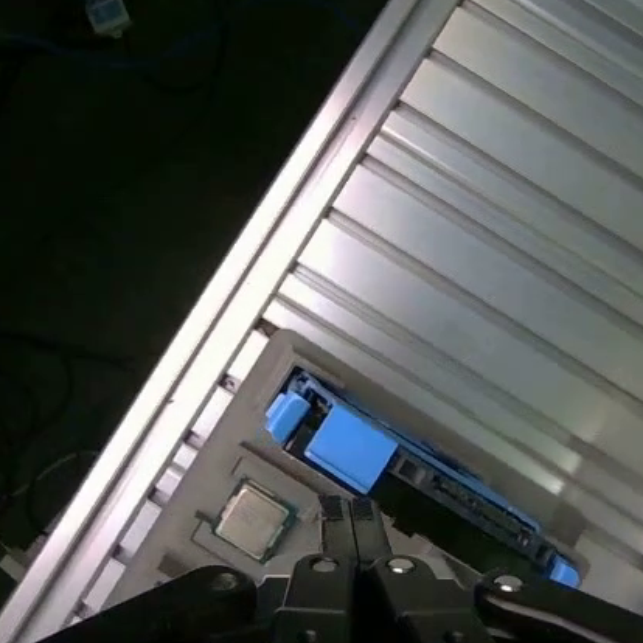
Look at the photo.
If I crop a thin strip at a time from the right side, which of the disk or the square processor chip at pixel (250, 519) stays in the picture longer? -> the square processor chip
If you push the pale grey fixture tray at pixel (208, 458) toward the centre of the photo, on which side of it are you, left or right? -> left
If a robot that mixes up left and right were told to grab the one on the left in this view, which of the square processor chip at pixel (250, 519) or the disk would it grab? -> the disk
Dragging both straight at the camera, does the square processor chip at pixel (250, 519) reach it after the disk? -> yes
